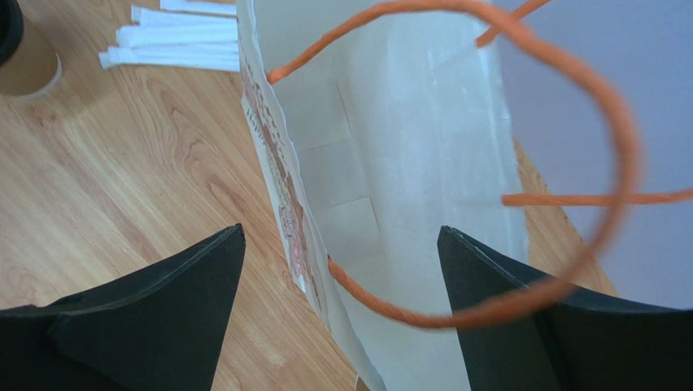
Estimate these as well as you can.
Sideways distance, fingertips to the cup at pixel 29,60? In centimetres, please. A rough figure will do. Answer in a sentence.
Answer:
I'd say 26 centimetres to the left.
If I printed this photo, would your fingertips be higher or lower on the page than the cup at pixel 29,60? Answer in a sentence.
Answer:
The fingertips are lower in the photo.
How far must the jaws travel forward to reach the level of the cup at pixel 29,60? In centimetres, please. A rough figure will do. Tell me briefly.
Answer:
Close to 18 centimetres.
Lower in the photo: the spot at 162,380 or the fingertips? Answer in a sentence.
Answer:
In the photo, the spot at 162,380 appears lower than the fingertips.
